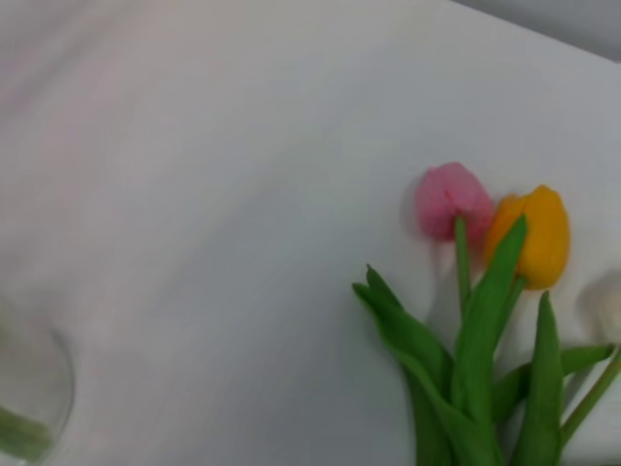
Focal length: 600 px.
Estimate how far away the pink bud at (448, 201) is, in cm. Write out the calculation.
True size ≈ 3.3 cm
Opposite edges: (415, 204), (489, 198)
Size in pixels = √((489 - 415)² + (204 - 198)²) = 74 px
Distance = focal length × true size / size in pixels = 600 × 3.3 / 74 = 26.8 cm
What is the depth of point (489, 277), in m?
0.243
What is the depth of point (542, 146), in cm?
30.2
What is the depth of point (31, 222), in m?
0.292
